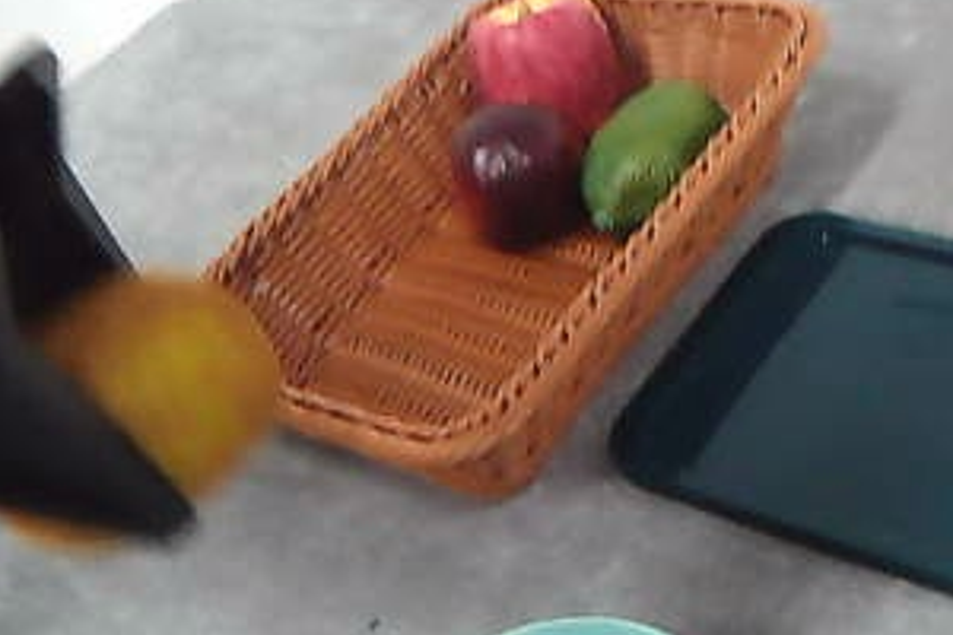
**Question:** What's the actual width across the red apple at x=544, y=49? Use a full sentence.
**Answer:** The red apple at x=544, y=49 has a width of 6.8 centimetres.

